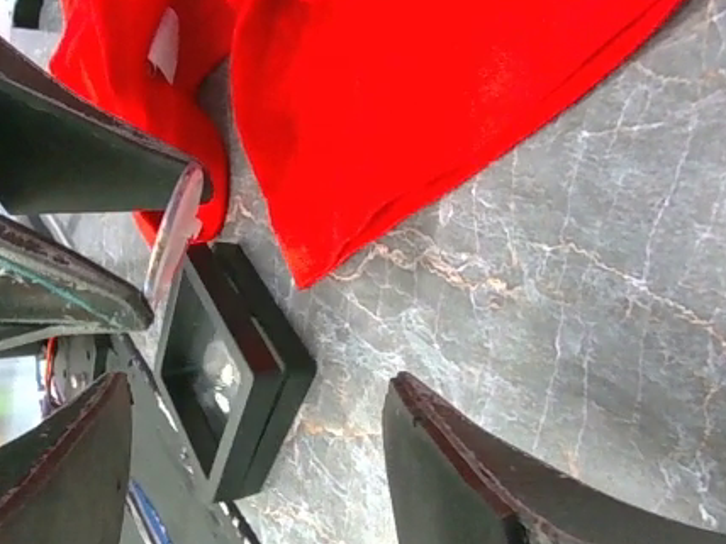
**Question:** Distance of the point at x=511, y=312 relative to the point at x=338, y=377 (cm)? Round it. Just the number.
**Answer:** 7

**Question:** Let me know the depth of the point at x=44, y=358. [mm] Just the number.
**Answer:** 501

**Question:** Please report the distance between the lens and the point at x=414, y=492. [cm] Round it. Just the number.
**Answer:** 12

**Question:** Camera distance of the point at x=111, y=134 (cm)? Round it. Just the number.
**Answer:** 19

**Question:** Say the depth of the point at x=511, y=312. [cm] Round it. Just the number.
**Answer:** 17

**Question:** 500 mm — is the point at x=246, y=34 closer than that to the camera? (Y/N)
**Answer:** Y.

